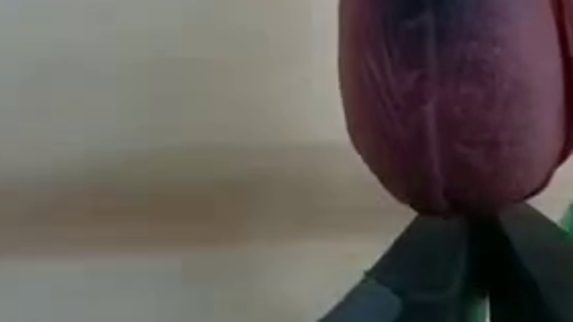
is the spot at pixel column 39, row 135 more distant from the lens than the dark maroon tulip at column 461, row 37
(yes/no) Yes.
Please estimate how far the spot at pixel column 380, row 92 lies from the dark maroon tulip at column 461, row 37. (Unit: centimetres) 1.2 cm.
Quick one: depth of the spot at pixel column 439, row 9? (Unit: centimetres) 7.2 cm.
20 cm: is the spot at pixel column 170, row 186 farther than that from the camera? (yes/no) No.
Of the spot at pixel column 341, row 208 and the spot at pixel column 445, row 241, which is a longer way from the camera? The spot at pixel column 341, row 208.
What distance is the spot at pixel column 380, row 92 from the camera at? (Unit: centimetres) 7.8 cm.
